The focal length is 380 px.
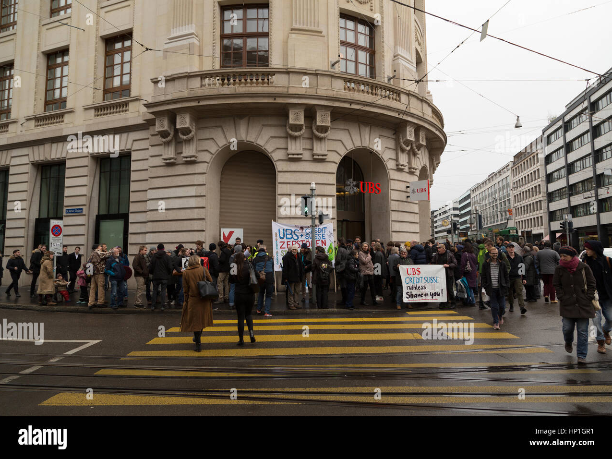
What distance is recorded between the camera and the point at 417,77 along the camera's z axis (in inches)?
853

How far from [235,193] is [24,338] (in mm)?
9980

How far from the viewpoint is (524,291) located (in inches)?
626

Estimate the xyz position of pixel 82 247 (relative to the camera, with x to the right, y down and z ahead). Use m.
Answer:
(-11.00, 0.86, 18.74)

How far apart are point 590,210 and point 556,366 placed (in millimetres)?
62642

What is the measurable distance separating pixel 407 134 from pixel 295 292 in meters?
9.69

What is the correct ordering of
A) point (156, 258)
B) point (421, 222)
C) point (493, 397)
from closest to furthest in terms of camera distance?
point (493, 397)
point (156, 258)
point (421, 222)

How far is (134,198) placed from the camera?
1768cm

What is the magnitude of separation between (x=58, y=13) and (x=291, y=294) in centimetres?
2145

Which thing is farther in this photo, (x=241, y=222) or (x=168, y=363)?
(x=241, y=222)

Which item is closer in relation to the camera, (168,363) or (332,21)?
(168,363)

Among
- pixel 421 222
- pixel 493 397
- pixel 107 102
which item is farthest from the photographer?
pixel 421 222

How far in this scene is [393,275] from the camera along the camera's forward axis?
12538mm

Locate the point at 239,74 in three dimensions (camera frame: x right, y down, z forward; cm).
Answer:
(-272, -633, 1554)

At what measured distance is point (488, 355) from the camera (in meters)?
6.74

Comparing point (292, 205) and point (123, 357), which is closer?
point (123, 357)

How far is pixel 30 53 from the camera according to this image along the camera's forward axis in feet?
70.9

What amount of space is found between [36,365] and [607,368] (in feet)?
30.6

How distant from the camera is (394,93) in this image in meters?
17.0

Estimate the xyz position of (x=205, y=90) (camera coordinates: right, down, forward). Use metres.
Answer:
(-4.01, -5.54, 15.25)

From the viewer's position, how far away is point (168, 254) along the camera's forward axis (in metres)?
13.1

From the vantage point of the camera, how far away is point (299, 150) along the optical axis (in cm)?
1574

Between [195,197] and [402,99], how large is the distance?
10.1 meters
